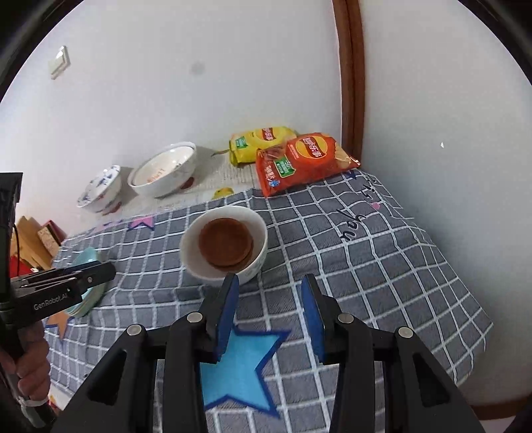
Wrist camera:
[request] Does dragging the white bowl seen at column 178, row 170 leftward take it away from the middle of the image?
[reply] yes
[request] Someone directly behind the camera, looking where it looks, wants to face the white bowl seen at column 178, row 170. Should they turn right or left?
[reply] left
